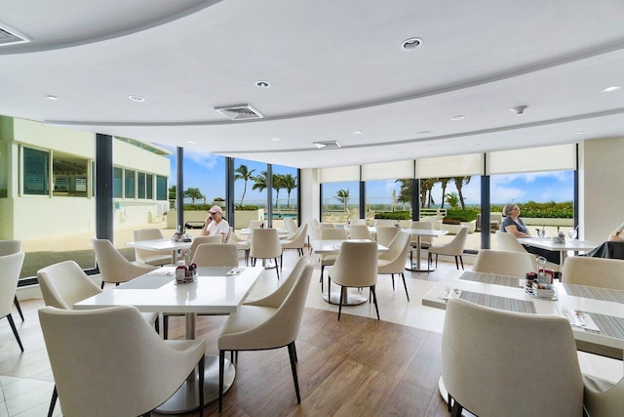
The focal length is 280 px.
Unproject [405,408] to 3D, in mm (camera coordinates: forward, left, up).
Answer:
(1880, -635, -1364)

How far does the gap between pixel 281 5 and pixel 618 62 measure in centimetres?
292

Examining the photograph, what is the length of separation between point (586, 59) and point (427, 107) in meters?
1.46

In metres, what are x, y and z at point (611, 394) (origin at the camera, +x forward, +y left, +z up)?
(1.10, -1.20, -0.74)

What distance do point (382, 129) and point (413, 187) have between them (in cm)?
344

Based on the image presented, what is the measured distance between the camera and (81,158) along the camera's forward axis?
488 centimetres

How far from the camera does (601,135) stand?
4691 mm

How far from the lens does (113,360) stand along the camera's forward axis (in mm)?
1207

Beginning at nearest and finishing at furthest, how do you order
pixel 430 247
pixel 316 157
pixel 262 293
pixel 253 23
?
1. pixel 253 23
2. pixel 262 293
3. pixel 430 247
4. pixel 316 157

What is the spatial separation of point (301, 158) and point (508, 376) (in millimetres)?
6615

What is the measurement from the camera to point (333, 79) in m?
2.82

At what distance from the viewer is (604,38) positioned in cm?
211

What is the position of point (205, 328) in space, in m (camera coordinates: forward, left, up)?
(3.08, 1.19, -1.34)

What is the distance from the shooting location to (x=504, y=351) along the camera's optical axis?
1.12 m

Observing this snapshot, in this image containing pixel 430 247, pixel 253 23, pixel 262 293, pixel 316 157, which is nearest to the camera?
pixel 253 23

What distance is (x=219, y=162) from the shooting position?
7.20m

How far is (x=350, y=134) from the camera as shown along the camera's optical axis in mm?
4887

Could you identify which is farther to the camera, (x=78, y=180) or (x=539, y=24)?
(x=78, y=180)

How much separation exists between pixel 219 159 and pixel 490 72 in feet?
20.1

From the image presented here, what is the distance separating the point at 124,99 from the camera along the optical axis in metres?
3.26

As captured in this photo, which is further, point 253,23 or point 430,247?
point 430,247

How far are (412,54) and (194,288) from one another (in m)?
2.56

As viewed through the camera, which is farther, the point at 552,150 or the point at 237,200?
the point at 237,200
